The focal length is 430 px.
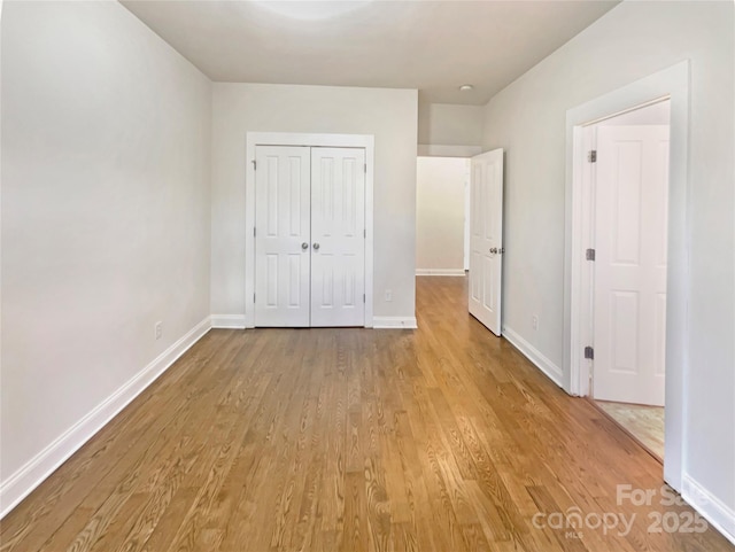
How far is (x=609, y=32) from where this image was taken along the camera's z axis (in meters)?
2.67

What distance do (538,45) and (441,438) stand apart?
299 cm

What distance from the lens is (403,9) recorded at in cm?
276

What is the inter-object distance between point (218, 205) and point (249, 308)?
1.17m

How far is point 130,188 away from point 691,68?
10.8 ft

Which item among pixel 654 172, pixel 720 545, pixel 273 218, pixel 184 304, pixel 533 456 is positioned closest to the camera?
pixel 720 545

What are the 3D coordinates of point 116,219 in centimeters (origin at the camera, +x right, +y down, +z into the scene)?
(-162, -36, 274)

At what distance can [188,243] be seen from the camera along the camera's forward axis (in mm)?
4020

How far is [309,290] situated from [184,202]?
1604 millimetres

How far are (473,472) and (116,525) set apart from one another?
5.32 feet

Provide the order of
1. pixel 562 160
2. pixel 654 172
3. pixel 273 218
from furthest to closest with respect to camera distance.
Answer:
pixel 273 218, pixel 562 160, pixel 654 172

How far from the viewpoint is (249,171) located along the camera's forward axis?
4.63 meters

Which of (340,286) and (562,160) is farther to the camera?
(340,286)

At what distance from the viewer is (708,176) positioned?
1861mm

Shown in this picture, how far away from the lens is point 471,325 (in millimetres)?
5066

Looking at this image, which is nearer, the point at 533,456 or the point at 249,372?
the point at 533,456

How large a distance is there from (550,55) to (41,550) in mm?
4353

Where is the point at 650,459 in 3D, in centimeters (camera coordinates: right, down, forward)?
(152, 98, 228)

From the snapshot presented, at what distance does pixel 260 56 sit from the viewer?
12.1 ft

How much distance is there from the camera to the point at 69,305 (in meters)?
2.29

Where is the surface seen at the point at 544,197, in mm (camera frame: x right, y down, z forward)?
(1506, -663, 3607)

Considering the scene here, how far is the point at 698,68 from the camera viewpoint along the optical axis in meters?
1.91

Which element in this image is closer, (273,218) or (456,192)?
(273,218)
